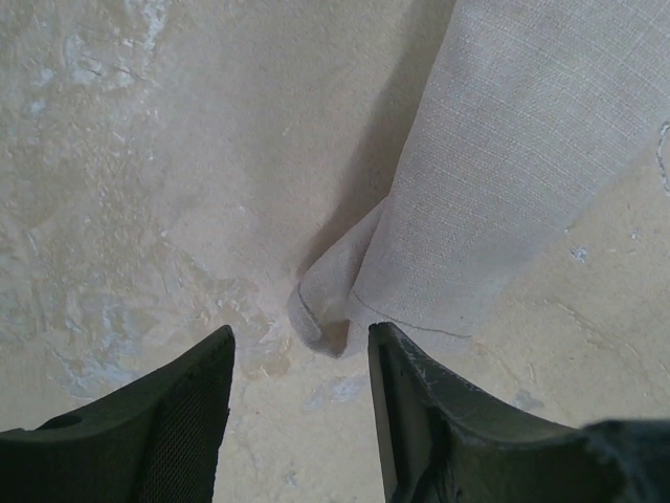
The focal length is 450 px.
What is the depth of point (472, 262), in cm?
16.4
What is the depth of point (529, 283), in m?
0.196
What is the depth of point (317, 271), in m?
0.179
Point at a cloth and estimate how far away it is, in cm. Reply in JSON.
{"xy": [564, 75], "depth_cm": 13.2}
